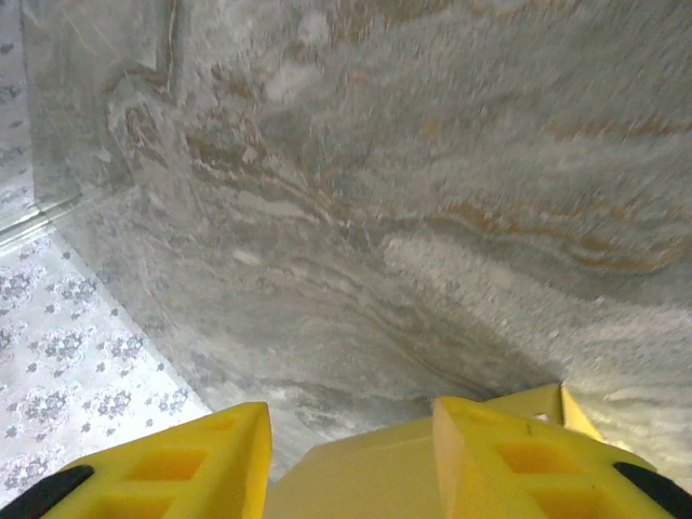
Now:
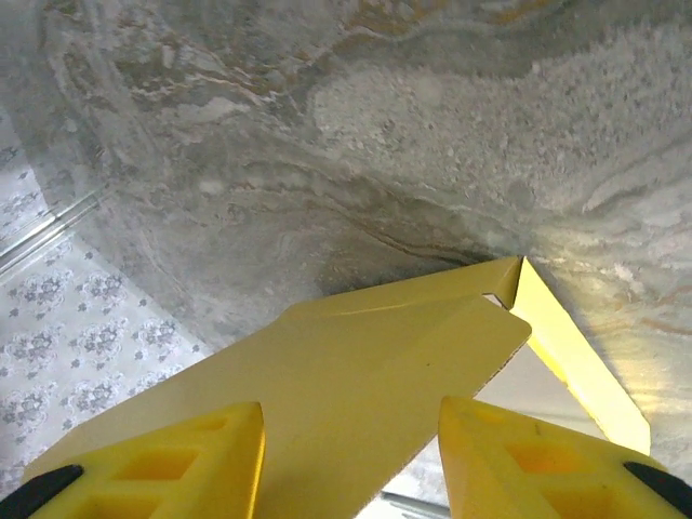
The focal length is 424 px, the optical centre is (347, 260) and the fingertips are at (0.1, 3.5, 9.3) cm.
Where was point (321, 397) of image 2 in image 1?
out of view
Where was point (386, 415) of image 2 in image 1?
out of view
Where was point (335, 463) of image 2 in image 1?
out of view
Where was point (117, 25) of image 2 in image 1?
[204, 113]
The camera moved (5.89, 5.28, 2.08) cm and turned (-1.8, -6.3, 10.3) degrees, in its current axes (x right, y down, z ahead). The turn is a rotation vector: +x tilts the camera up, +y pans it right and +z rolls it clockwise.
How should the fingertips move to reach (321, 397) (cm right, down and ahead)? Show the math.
Same point in image 1: out of view, so can't triangulate
Depth: about 14.5 cm
Right of the camera = (x - centre x) * depth / focal length = (321 - 347) * 14.5 / 424 = -0.9 cm
Down from the camera = (y - centre y) * depth / focal length = (397 - 260) * 14.5 / 424 = 4.7 cm
From the fingertips = (right, down, depth) - fingertips = (-0.9, 4.7, 14.5) - (0.1, 3.5, 9.3) = (-1.0, 1.2, 5.2) cm
Between the fingers? no
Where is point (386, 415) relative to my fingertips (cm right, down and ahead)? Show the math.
Same point in image 1: out of view, so can't triangulate
Depth: about 12.1 cm
Right of the camera = (x - centre x) * depth / focal length = (386 - 347) * 12.1 / 424 = 1.1 cm
Down from the camera = (y - centre y) * depth / focal length = (415 - 260) * 12.1 / 424 = 4.4 cm
From the fingertips = (right, down, depth) - fingertips = (1.1, 4.4, 12.1) - (0.1, 3.5, 9.3) = (1.0, 0.9, 2.8) cm
Between the fingers? no
